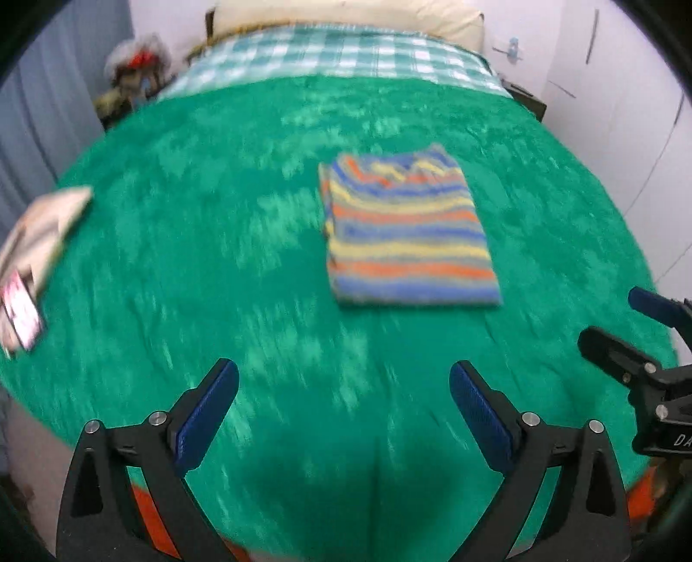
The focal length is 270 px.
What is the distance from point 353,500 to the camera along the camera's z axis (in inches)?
6.35

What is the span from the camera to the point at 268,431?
191 millimetres

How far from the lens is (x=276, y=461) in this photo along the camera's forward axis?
17.7cm

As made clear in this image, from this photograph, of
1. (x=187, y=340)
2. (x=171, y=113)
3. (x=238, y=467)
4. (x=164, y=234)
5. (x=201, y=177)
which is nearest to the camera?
(x=238, y=467)

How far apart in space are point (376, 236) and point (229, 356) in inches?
7.95

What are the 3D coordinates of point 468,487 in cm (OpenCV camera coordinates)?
(10.8, 17.3, 16.1)

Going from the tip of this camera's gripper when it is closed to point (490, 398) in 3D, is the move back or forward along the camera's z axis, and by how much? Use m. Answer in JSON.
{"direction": "back", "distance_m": 0.053}

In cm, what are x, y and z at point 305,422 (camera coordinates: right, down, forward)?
(-3.0, 11.1, 19.7)

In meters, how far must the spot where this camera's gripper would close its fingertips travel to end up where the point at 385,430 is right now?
0.111

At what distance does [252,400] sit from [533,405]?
271 millimetres

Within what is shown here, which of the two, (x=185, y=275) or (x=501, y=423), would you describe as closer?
(x=501, y=423)

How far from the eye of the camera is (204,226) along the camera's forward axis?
314 millimetres

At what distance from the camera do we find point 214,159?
408mm

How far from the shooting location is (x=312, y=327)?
24.4cm

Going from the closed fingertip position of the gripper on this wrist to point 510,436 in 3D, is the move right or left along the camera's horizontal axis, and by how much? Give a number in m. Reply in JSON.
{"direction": "right", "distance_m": 0.050}

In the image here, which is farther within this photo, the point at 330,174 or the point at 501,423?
the point at 330,174

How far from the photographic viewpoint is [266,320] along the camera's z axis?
0.811 ft

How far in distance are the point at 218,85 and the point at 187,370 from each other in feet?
3.797

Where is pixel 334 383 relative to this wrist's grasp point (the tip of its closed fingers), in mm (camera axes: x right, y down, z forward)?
(-6, 48, 86)

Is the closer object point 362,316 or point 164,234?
point 362,316

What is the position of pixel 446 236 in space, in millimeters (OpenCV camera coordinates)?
(128, -61, 307)

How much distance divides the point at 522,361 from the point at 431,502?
0.167 meters

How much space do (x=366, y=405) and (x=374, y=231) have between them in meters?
0.191

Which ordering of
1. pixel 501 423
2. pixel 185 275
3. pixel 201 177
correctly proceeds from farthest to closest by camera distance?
pixel 201 177 > pixel 185 275 > pixel 501 423

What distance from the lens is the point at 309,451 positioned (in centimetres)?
18.4

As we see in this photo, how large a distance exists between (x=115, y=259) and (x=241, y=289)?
0.235 meters

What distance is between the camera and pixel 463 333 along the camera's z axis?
24.4 cm
